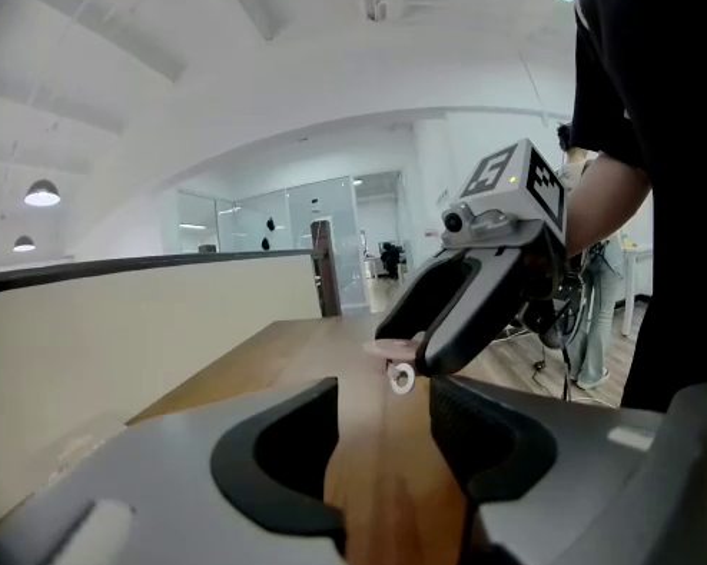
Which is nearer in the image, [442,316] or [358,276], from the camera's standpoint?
[442,316]

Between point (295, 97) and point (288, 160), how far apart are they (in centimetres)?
194.3

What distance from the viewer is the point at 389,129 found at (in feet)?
10.495

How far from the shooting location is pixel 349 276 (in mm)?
3859

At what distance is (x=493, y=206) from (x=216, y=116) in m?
3.004

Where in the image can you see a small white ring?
(402, 376)

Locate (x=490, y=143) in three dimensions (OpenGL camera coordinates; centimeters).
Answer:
(119.4, 126.3, -148.5)

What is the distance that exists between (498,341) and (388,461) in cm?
216.5

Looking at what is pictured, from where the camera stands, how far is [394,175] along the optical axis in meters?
3.615

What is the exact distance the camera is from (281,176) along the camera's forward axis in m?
3.646

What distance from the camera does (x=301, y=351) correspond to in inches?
20.71

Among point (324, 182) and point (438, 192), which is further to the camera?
point (324, 182)

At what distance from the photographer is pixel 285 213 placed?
389.1 centimetres

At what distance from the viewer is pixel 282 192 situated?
3.824 meters

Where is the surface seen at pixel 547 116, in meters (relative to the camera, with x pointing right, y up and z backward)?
(1.861, 1.670, -1.274)

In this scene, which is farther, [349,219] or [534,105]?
[349,219]

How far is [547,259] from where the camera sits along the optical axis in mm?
113

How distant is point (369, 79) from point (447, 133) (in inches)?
35.89
